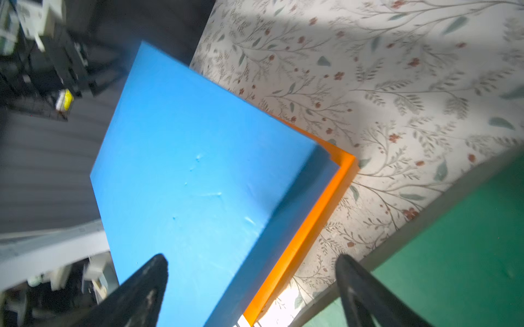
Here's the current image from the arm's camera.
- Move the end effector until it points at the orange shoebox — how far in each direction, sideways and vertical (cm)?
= 3.8 to the right; 13.3 down
